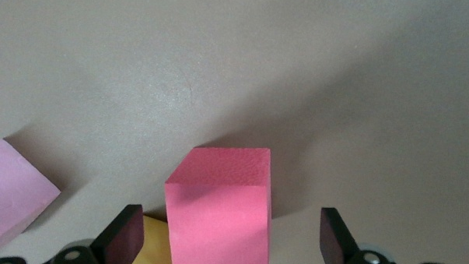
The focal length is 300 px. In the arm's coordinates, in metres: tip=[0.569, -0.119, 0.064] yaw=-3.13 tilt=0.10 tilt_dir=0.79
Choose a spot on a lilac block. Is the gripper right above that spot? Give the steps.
Lilac block: at (26, 192)
Where the gripper would land: (234, 214)
Error right in the image ~ -0.161 m
Error up in the image ~ -0.006 m (as if seen from straight overhead; perspective puts the point's pixel above the landing spot)
Image right, in the arm's axes = (cos(yaw), sin(yaw)) = (cos(-3.13), sin(-3.13)) = (-1.000, -0.012)
Image up, in the arm's axes = (-sin(yaw), cos(yaw)) = (0.012, -1.000)
Move = error right * image right + error up * image up = -0.161 * (-1.000, -0.012) + (-0.006) * (0.012, -1.000) = (0.161, 0.008) m
Goal = tip + move = (0.569, -0.119) + (0.161, 0.008) = (0.730, -0.111) m
Distance to move = sqrt(0.161**2 + 0.008**2) = 0.161 m
Lined up (within 0.02 m)? 0.161 >= 0.02, so no
